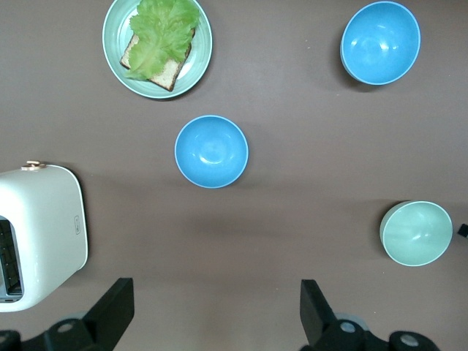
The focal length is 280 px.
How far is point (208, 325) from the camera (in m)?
0.646
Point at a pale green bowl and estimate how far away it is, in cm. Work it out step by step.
Location: (417, 229)
Endpoints: (416, 201), (416, 265)
Span in the image = 265 − 201 = 64 px
True span ≈ 13.1 cm
Distance from the camera = focal length × true span ÷ span in the image = 280 × 13.1 ÷ 64 = 57.3 cm
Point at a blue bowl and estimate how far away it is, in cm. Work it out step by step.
Location: (381, 40)
Endpoints: (341, 43), (420, 43)
Span in the image = 420 − 341 = 79 px
True span ≈ 13.5 cm
Distance from the camera = focal length × true span ÷ span in the image = 280 × 13.5 ÷ 79 = 47.8 cm
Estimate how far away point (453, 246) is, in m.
0.603
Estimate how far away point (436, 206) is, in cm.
54.5
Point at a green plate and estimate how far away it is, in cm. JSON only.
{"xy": [118, 32], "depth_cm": 52.1}
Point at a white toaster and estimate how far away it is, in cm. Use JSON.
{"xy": [42, 224], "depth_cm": 46.4}
